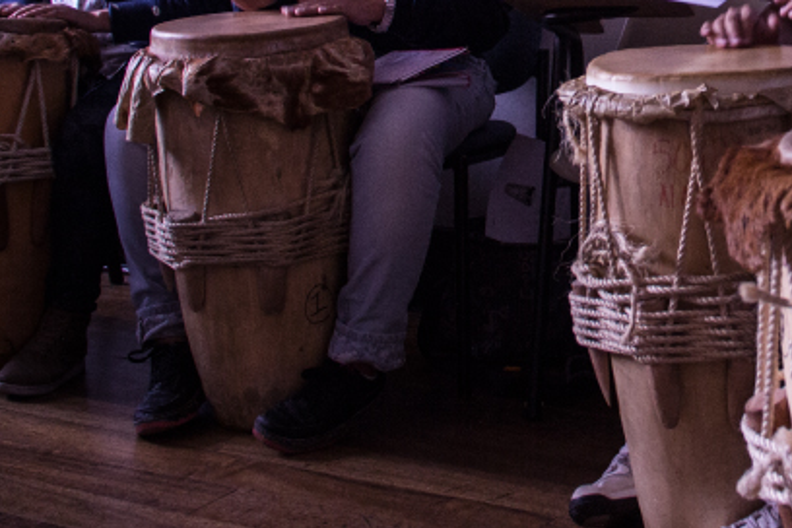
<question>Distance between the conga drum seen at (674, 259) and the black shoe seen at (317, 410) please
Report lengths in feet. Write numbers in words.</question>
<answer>Three feet</answer>
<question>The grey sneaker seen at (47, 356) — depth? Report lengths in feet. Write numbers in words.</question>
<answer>Nine feet</answer>
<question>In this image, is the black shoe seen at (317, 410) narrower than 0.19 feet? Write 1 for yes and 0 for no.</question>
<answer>0</answer>
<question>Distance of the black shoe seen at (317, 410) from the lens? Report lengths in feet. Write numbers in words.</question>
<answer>Eight feet</answer>
